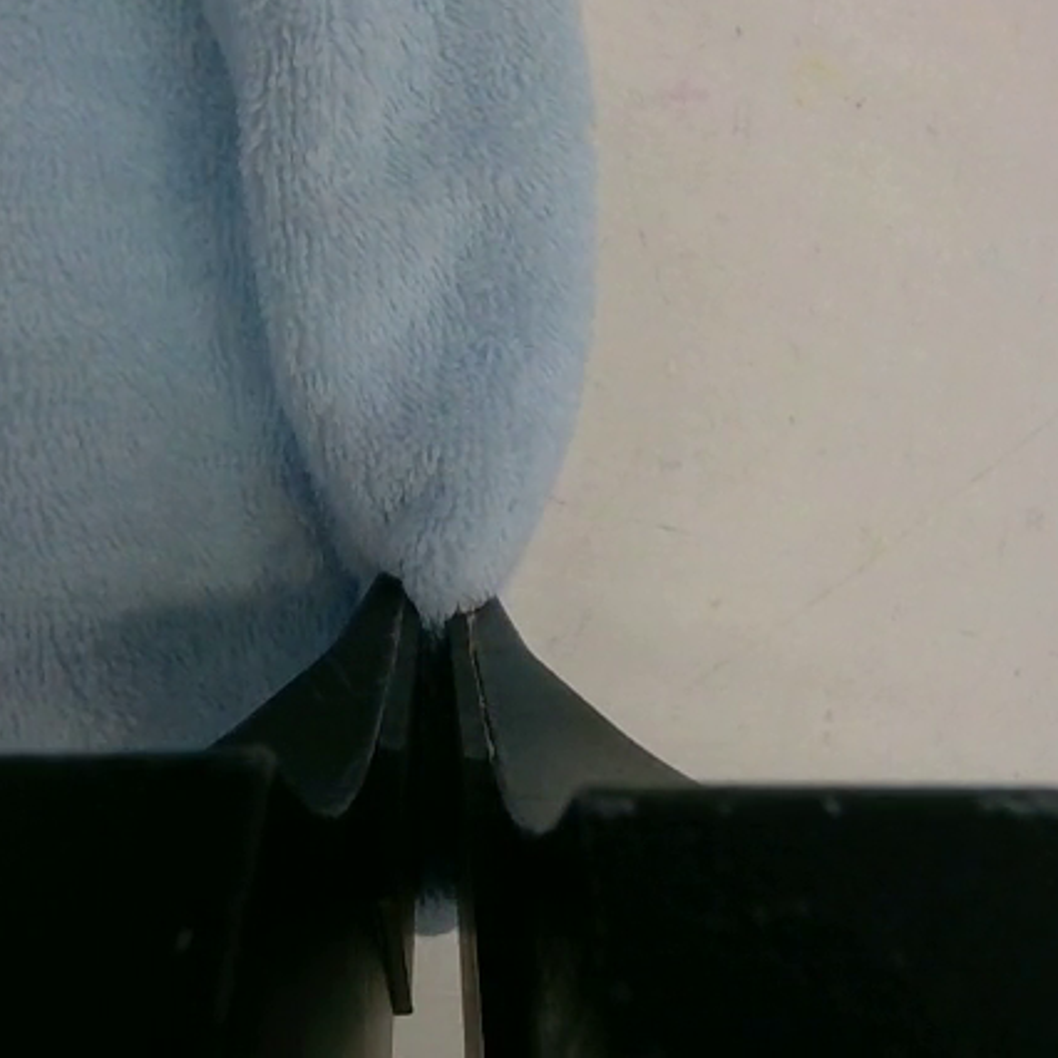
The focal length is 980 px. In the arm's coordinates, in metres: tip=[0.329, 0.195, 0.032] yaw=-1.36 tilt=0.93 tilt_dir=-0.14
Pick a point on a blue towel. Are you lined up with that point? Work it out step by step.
Blue towel: pixel (113, 224)
Spot straight below the gripper: (393, 581)
Error right in the image ~ -0.045 m
Error up in the image ~ 0.055 m
Image right, in the arm's axes = (cos(yaw), sin(yaw)) = (cos(-1.36), sin(-1.36)) = (0.209, -0.978)
Image up, in the arm's axes = (-sin(yaw), cos(yaw)) = (0.978, 0.209)
Move = error right * image right + error up * image up = -0.045 * (0.209, -0.978) + 0.055 * (0.978, 0.209) = (0.044, 0.056) m
Target = tip + move = (0.329, 0.195) + (0.044, 0.056) = (0.373, 0.251) m
Distance to move = sqrt(0.044**2 + 0.056**2) = 0.071 m
Lined up (within 0.02 m)? 0.071 >= 0.02, so no
